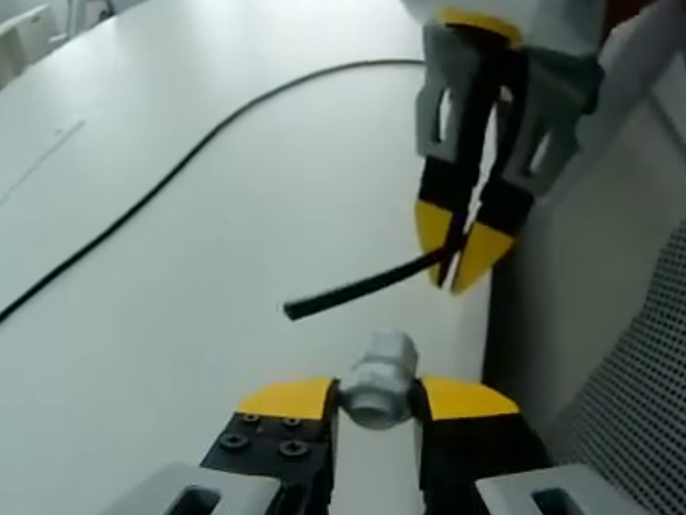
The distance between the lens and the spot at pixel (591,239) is 21.4 centimetres.
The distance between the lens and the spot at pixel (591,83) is 12.5 centimetres.
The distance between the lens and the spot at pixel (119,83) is 56.3 centimetres.
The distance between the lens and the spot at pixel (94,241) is 32.0 centimetres.
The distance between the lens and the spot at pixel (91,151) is 42.5 centimetres.
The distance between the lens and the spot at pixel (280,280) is 28.3 centimetres.
